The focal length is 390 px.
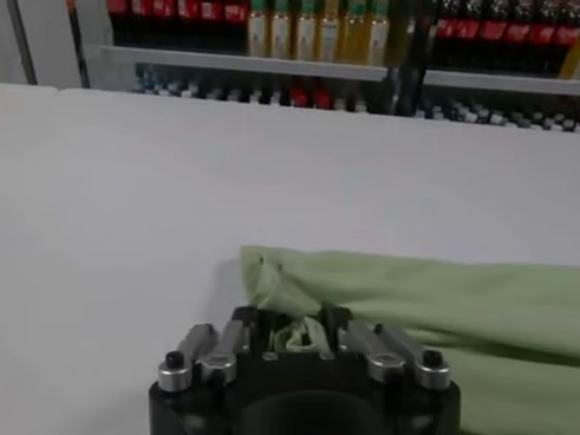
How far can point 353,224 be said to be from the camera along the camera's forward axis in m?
0.345

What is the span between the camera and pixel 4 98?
519 mm

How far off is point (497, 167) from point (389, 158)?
12.8cm

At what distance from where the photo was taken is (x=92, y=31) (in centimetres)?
117.5

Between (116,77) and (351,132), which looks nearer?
(351,132)

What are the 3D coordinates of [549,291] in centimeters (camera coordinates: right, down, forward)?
(18.2, 5.2, 28.2)

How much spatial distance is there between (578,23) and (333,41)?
0.704 meters

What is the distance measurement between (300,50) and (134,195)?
3.346ft

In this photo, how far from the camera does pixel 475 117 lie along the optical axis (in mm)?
1306

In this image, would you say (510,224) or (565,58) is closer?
(510,224)

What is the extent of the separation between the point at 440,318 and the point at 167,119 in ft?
1.337

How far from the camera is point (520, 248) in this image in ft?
1.110

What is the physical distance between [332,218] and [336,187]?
0.056 metres

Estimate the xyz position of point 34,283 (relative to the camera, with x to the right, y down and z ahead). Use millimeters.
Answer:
(-171, 44, 249)

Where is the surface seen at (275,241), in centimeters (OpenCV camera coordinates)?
(-1.2, 1.9, 31.1)

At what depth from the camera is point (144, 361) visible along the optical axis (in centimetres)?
21.0

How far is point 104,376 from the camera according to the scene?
0.655 ft

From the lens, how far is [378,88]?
1283 mm

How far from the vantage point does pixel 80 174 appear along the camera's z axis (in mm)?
370

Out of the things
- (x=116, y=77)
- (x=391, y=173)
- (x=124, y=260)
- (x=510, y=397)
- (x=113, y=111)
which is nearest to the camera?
(x=510, y=397)

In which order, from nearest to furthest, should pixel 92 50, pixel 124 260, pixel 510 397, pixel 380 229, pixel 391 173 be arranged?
pixel 510 397 → pixel 124 260 → pixel 380 229 → pixel 391 173 → pixel 92 50

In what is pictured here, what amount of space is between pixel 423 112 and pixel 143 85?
3.277 ft

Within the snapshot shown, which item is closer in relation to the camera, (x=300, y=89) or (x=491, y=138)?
(x=491, y=138)
